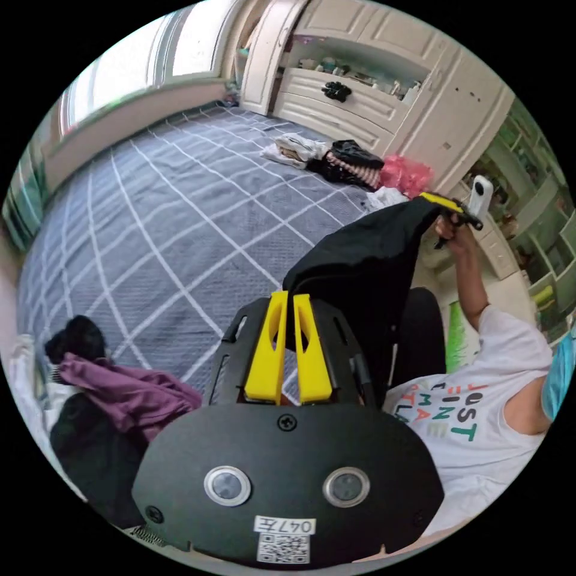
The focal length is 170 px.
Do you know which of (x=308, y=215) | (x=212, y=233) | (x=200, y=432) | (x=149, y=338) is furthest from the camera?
(x=308, y=215)

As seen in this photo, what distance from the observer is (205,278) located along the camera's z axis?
1.221ft

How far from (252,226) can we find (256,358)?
1.528 feet

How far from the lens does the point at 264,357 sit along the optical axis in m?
0.075

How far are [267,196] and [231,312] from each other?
428mm

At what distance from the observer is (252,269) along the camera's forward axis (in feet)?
1.353

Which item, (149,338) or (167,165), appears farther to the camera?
(167,165)

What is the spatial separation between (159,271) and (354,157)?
3.080 feet

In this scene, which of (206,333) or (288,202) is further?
(288,202)

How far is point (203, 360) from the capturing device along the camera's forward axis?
297mm

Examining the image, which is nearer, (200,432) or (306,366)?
(200,432)

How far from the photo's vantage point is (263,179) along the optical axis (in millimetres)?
578

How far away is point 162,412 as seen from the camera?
0.686 feet

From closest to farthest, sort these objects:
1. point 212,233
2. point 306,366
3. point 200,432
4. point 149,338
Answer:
point 200,432
point 306,366
point 149,338
point 212,233

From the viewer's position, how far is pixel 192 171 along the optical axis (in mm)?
520

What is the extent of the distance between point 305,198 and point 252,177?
22.9cm

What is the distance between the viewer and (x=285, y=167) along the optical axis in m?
0.649

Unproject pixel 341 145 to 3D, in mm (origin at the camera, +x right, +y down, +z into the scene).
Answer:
(265, -759, 651)

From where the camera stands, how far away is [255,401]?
61mm

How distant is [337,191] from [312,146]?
0.279m

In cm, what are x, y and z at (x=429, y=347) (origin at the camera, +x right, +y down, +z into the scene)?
(42.0, 16.3, 38.9)

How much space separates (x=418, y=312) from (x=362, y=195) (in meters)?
0.611

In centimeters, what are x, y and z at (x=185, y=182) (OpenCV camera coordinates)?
(-40.0, -41.7, 48.5)
